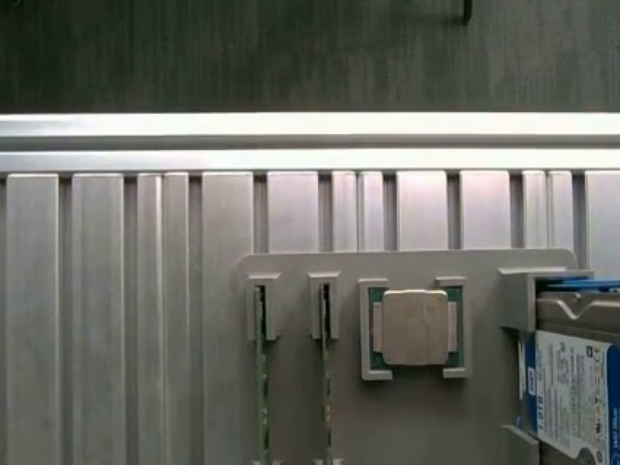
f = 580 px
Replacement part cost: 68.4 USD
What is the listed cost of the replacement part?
The replacement part costs 68.4 USD.

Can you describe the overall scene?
A grey holder sits on a ribbed metal surface, seen from above. It holds two thin green memory sticks, a square processor with a metal lid, and a hard drive with a white and blue label. A dark surface lies beyond the metal edge at the top.

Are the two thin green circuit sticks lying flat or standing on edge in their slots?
Standing on edge

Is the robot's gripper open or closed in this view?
The gripper can't be seen in this photo, so there's no telling whether it is open or closed.

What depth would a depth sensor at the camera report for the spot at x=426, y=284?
34.5 centimeters

